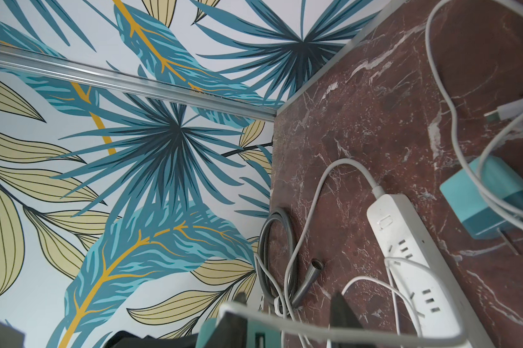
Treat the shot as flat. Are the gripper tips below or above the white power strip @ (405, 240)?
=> below
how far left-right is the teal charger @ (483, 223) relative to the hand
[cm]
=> 13.6 cm to the right
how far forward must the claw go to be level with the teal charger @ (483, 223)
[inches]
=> 2.3 in
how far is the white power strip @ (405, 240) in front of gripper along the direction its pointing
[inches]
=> 3.8 in
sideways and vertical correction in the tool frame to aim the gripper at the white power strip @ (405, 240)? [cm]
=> 11.1 cm to the right, 5.0 cm down
